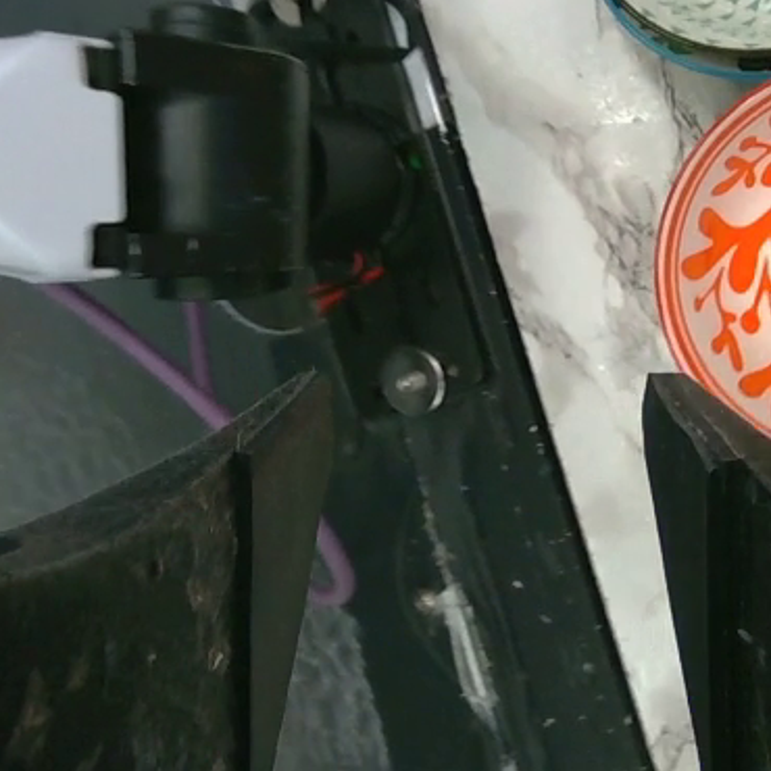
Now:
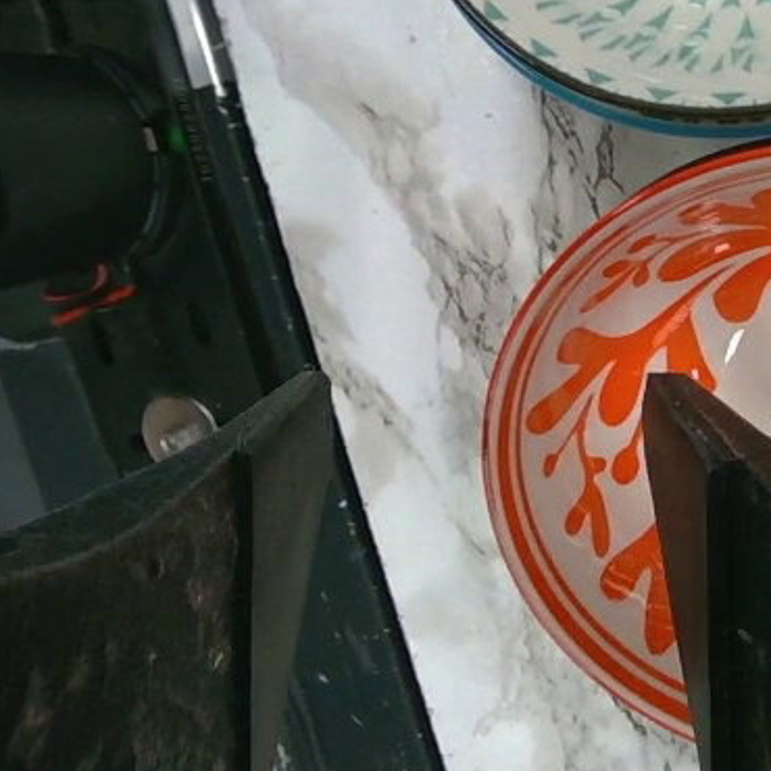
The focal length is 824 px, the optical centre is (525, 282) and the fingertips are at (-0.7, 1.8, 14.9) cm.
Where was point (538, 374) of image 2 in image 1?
[686, 237]
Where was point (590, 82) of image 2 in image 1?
[707, 43]
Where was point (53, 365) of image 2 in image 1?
[315, 342]
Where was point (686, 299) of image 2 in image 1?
out of view
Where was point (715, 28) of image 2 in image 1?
out of view
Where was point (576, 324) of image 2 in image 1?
[709, 204]
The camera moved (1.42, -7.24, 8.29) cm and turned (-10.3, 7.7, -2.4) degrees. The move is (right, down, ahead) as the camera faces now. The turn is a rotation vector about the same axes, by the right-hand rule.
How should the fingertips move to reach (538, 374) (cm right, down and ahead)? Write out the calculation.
Match in image 1: (686, 237)
Lens distortion: small
With the camera's turn undone = (686, 237) rotated by (10.3, -7.7, 2.4) degrees = (581, 92)
Shift in y = 92 - 374 = -282 px
Pixels from centre = 92 - 282 = -190 px
Depth = (focal length × move down - pixels from centre × move ahead) / shift = (824 × (-7.24) - (-190) × 8.29) / (-282) = (-5965.76 - (-1575.1)) / (-282) = -4390.66 / (-282) = 15.6 cm
Right of the camera = (x - centre x) × depth / focal length = (538 - 525) × 15.6 / 824 = 0.2 cm
Down from the camera = (y - centre y) × depth / focal length = (374 - 282) × 15.6 / 824 = 1.7 cm
Offset = (right, down, depth) - fingertips = (0.2, 1.7, 15.6) - (-0.7, 1.8, 14.9) = (0.9, -0.1, 0.7) cm
Would the fingertips close on that exact spot? yes
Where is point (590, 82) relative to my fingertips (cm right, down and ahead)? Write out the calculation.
Match in image 1: (707, 43)
Lens distortion: small
With the camera's turn undone = (707, 43) rotated by (10.3, -7.7, 2.4) degrees = (615, -115)
Shift in y = -115 - 82 = -197 px
Pixels from centre = -115 - 282 = -397 px
Depth = (focal length × move down - pixels from centre × move ahead) / shift = (824 × (-7.24) - (-397) × 8.29) / (-197) = (-5965.76 - (-3291.13)) / (-197) = -2674.63 / (-197) = 13.6 cm
Right of the camera = (x - centre x) × depth / focal length = (590 - 525) × 13.6 / 824 = 1.1 cm
Down from the camera = (y - centre y) × depth / focal length = (82 - 282) × 13.6 / 824 = -3.3 cm
Offset = (right, down, depth) - fingertips = (1.1, -3.3, 13.6) - (-0.7, 1.8, 14.9) = (1.8, -5.1, -1.3) cm
Would the fingertips close on that exact spot? no
